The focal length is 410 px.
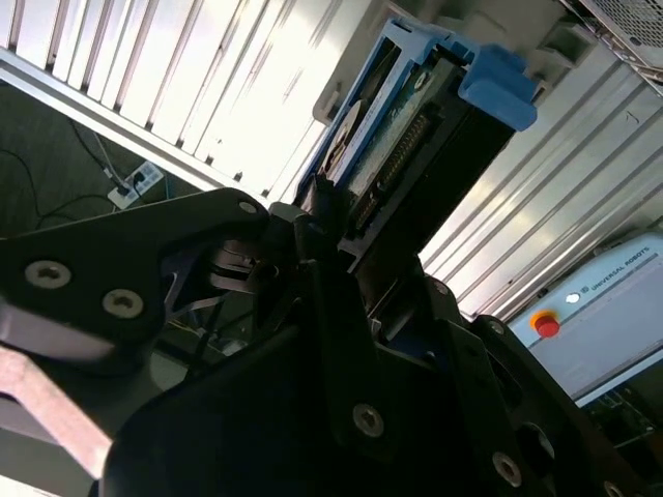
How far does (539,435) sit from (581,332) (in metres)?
0.586

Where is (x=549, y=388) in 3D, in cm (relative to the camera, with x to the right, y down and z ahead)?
(5.5, 3.5, 10.1)

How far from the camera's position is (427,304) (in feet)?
0.376

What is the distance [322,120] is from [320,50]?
0.073m

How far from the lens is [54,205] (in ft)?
4.967

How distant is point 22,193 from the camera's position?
4.885 ft

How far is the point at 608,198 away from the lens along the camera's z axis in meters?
0.509

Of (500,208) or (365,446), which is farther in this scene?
(500,208)

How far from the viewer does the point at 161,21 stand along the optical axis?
431mm

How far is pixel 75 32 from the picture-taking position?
1.449ft

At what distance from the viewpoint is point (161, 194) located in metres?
1.451

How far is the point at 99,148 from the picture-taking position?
4.556 feet

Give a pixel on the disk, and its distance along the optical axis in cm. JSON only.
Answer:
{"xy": [410, 135], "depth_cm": 10.8}

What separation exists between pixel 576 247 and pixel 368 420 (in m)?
0.582

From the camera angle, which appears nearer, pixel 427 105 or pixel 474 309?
pixel 427 105

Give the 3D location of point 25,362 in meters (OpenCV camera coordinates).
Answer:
(-0.048, 0.018, 0.064)

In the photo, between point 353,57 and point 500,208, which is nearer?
point 353,57

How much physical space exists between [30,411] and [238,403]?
0.113ft
